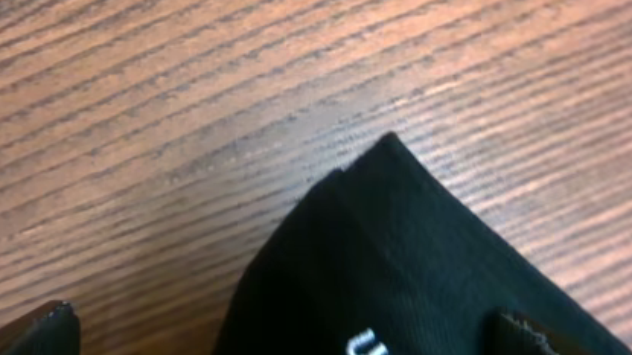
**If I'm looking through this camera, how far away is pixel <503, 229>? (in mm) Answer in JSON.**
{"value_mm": 127}

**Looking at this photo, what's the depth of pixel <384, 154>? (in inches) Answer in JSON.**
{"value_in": 4.9}

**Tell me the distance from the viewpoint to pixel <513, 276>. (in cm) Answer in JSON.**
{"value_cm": 10.9}

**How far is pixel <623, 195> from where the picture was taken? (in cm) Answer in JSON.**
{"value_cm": 13.0}

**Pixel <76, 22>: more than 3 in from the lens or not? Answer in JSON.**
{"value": true}

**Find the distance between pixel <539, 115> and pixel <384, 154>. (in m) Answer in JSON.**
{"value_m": 0.045}

